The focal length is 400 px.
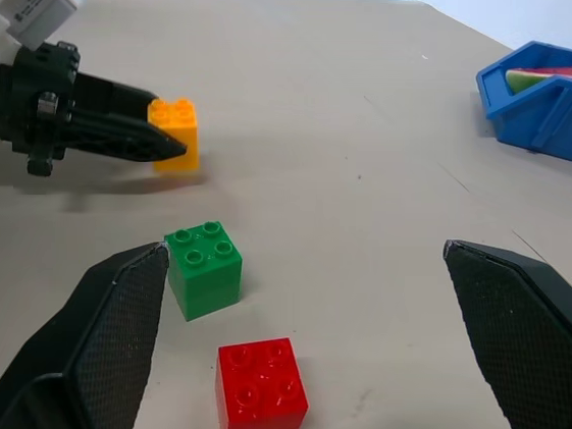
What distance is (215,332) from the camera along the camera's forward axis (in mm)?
211

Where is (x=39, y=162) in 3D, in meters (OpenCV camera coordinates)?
(-0.137, -0.029, 0.219)

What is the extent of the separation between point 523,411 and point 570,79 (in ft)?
1.316

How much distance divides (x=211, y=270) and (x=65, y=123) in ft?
0.388

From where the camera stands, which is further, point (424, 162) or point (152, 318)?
point (424, 162)

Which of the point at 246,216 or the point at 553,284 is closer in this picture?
the point at 553,284

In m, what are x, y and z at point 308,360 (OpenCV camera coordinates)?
(0.011, 0.074, 0.207)

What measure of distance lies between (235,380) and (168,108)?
0.179 metres

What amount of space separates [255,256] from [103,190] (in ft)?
0.375

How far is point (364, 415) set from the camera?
0.191 m

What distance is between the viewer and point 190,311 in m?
0.208

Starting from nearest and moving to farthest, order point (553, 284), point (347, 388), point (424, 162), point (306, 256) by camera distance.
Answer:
point (553, 284) → point (347, 388) → point (306, 256) → point (424, 162)

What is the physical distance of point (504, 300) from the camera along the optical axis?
8.0 centimetres

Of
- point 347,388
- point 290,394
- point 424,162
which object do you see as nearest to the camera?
point 290,394

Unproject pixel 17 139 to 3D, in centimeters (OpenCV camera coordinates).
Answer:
(-14.9, -4.2, 21.9)

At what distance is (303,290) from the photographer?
0.786ft

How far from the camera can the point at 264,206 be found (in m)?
0.287

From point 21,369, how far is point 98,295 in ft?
0.051

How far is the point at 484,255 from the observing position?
88 millimetres

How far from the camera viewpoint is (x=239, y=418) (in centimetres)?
14.9

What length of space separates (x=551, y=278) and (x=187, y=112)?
229 millimetres

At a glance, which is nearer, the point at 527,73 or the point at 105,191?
the point at 105,191

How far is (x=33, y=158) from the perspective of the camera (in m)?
0.218
